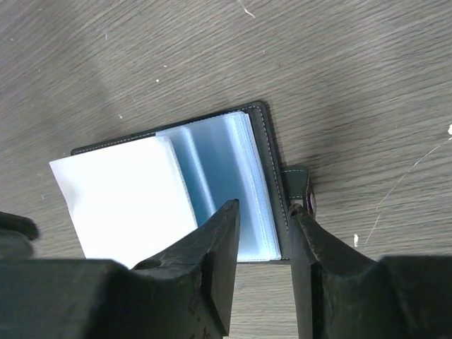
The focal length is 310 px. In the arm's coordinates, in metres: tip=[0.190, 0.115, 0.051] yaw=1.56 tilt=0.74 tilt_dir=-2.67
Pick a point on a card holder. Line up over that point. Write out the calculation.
Card holder: at (288, 183)
Spot straight below the gripper: (288, 189)
Error right in the image ≈ -0.001 m
Error up in the image ≈ 0.004 m
Image right, in the arm's axes = (cos(yaw), sin(yaw)) = (cos(1.56), sin(1.56)) = (0.011, 1.000)
Image up, in the arm's axes = (-sin(yaw), cos(yaw)) = (-1.000, 0.011)
Move = error right * image right + error up * image up = -0.001 * (0.011, 1.000) + 0.004 * (-1.000, 0.011) = (-0.004, -0.001) m
Goal = tip + move = (0.190, 0.115) + (-0.004, -0.001) = (0.186, 0.114) m
Length of the move = sqrt((-0.004)^2 + (-0.001)^2) = 0.004 m
Lined up already (within 0.02 m)? 0.004 < 0.02, so yes
